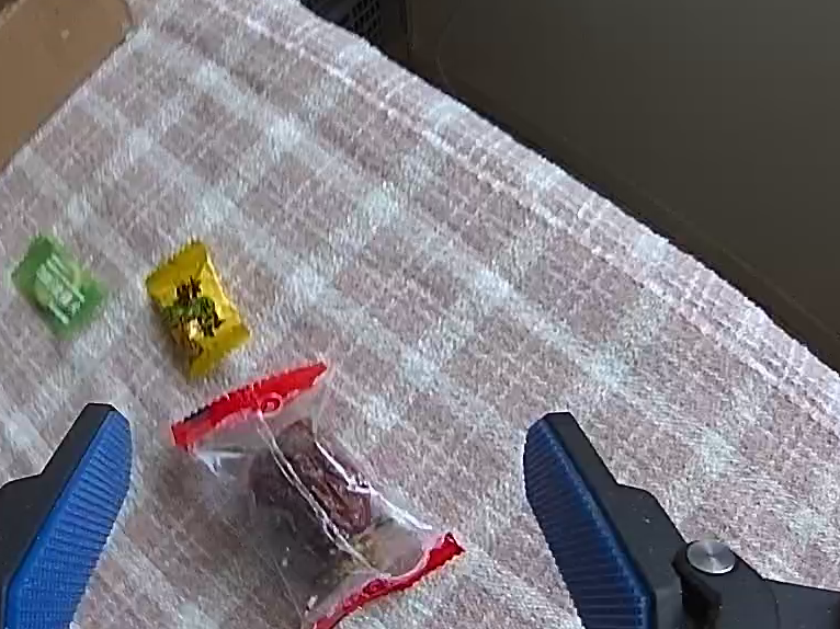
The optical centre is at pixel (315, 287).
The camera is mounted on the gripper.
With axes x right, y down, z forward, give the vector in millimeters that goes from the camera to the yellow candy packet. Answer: (-42, 24, 229)
